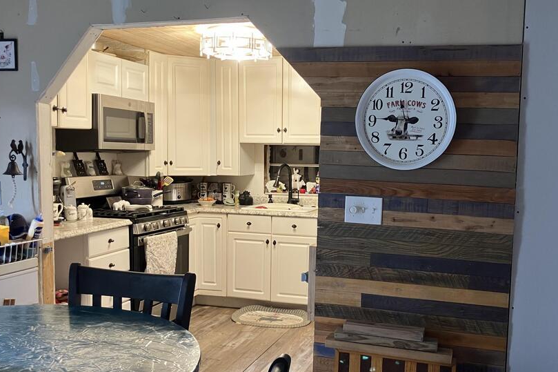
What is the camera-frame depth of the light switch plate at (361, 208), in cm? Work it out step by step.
Edges: (344, 210), (382, 210)
Physical size parallel to the image plane: about 17.1 cm
Size in pixels = 382 - 344 = 38 px
Focal length: about 570 px
Distance = focal length * physical size / size in pixels = 570 * 17.1 / 38 = 256.5 cm
